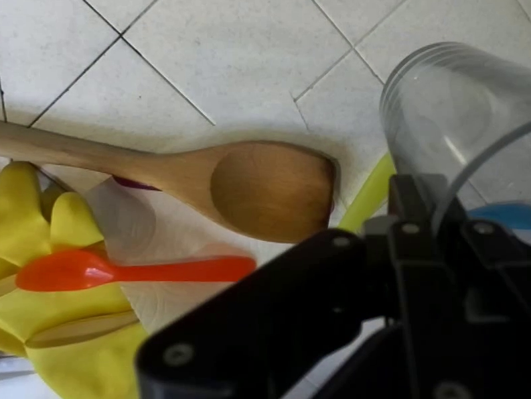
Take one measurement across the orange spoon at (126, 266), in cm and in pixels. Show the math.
True size ≈ 15.6 cm
Edge pixels: (18, 272), (254, 260)
Apparent size = √((254 - 18)² + (272 - 260)²) = 236 px
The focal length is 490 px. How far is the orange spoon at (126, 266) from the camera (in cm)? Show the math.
Distance from the camera = focal length × true size / apparent size = 490 × 15.6 / 236 = 32.4 cm
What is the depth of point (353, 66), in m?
0.346
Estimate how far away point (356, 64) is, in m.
0.346
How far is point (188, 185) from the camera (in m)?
0.328
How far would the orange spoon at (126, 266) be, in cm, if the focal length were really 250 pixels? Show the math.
Distance from the camera = focal length × true size / apparent size = 250 × 15.6 / 236 = 16.5 cm
